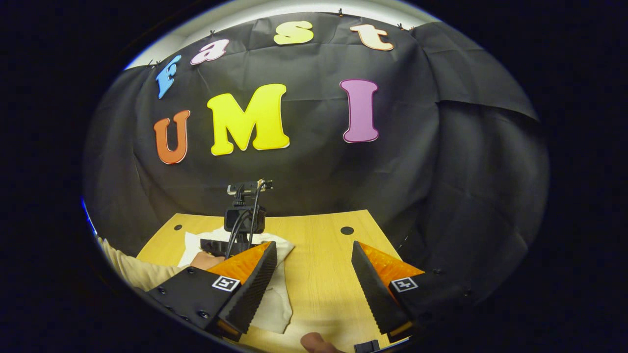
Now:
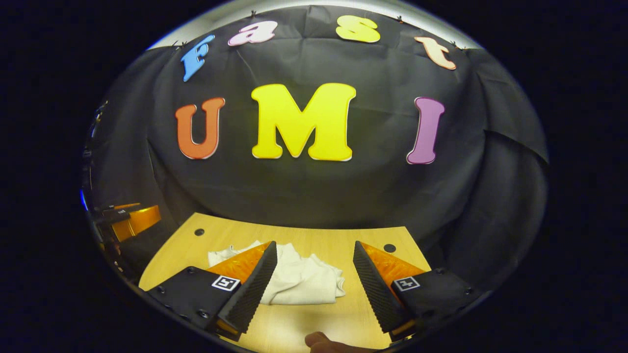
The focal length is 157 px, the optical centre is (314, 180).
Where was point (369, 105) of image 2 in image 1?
[300, 96]
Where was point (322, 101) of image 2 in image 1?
[259, 101]
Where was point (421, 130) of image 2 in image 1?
[353, 109]
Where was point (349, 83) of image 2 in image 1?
[281, 81]
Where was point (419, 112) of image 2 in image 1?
[347, 93]
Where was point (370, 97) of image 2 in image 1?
[300, 89]
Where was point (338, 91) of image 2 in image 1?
[271, 90]
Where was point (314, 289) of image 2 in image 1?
hidden
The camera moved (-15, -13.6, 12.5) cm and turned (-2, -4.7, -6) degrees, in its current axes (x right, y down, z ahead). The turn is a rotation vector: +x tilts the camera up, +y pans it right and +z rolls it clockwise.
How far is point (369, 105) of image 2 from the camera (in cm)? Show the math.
Same point in image 1: (300, 96)
Lens distortion: too large to triangulate
Depth by eye: about 42.7 cm
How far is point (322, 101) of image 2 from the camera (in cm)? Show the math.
Same point in image 1: (259, 101)
Lens distortion: too large to triangulate
Depth by eye: about 42.8 cm
